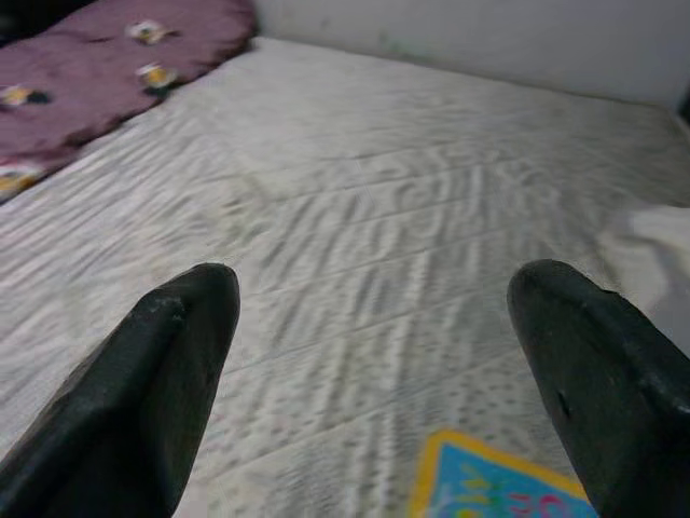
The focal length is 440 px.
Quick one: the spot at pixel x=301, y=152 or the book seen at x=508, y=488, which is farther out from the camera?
spot at pixel x=301, y=152
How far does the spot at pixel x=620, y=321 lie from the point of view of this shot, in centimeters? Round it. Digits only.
7
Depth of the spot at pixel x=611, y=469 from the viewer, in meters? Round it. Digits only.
0.07
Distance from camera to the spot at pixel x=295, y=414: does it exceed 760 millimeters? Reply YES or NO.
NO.
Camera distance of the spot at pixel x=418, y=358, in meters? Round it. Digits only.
0.51
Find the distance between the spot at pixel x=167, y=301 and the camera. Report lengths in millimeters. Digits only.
73
